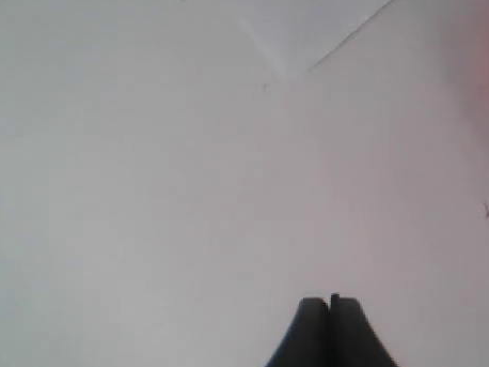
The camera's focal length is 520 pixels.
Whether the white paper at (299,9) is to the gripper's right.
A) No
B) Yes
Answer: A)
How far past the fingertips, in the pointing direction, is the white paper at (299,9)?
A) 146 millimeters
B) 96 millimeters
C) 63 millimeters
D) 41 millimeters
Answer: A)
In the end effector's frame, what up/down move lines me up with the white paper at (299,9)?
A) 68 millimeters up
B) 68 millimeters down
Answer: A)
